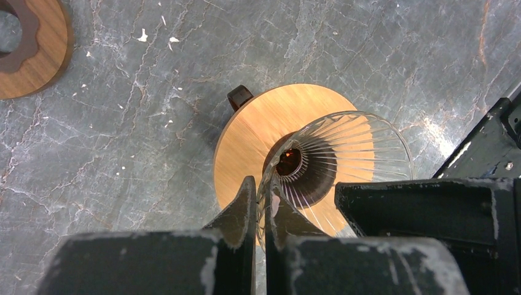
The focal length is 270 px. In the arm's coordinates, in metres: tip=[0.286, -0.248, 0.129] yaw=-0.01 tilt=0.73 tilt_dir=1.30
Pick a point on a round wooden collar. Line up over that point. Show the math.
Round wooden collar: at (33, 66)
Going straight down, the gripper lands at: (252, 169)
Offset right in the image ≈ -0.148 m
Offset up in the image ≈ 0.070 m
Image right, in the arm's axes = (cos(yaw), sin(yaw)) = (cos(-0.01), sin(-0.01)) = (1.000, -0.010)
Image up, in the arm's axes = (-sin(yaw), cos(yaw)) = (0.010, 1.000)
Move = offset right × image right + offset up × image up = -0.148 × (1.000, -0.010) + 0.070 × (0.010, 1.000) = (-0.147, 0.071) m
New position = tip + move = (0.286, -0.248) + (-0.147, 0.071) = (0.139, -0.177) m
Distance to move = √((-0.147)² + 0.071²) = 0.163 m
Lined up before moving (within 0.02 m)? 0.163 ≥ 0.02, so no
